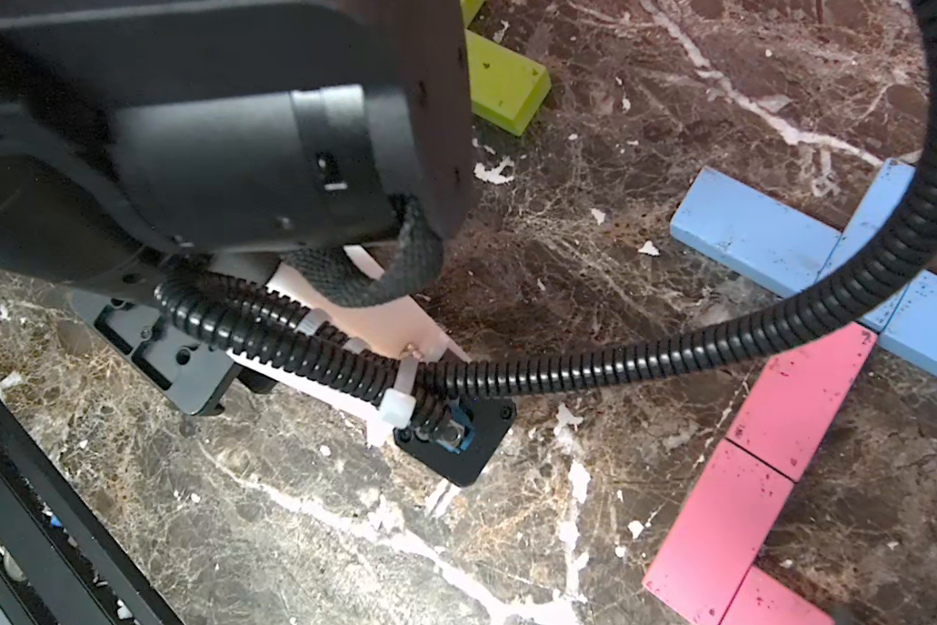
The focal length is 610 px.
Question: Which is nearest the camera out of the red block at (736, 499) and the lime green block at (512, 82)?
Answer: The red block sits closer.

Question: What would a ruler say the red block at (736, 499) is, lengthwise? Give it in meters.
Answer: Best guess, 0.060 m.

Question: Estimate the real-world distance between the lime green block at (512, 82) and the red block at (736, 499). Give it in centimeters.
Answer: About 19.9 cm.

